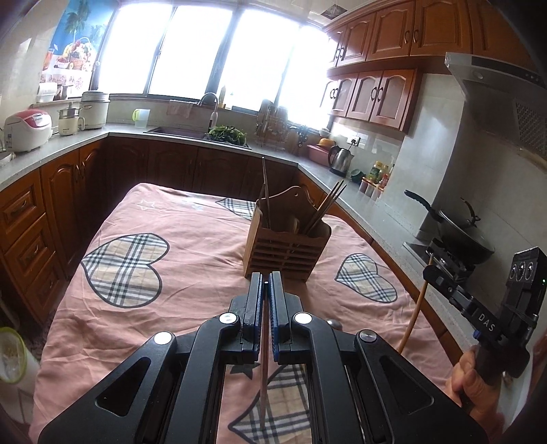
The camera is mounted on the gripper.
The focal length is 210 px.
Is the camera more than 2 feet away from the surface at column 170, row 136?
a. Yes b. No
a
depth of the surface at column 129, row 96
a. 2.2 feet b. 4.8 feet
b
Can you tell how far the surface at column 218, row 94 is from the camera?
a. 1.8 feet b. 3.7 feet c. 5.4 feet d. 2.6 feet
c
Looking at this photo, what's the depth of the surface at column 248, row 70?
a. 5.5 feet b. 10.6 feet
a
